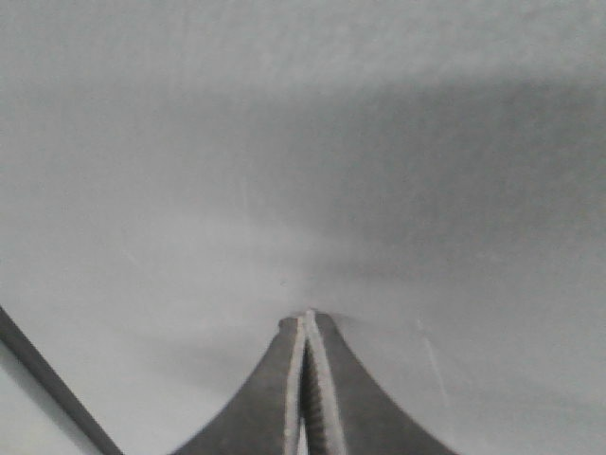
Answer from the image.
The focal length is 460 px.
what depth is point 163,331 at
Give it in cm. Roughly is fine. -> about 15 cm
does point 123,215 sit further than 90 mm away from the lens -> yes
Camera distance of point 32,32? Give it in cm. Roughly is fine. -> about 10 cm
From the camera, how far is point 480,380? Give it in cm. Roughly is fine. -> about 11 cm
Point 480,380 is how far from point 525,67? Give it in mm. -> about 76 mm
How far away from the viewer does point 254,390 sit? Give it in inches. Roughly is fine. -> about 3 in
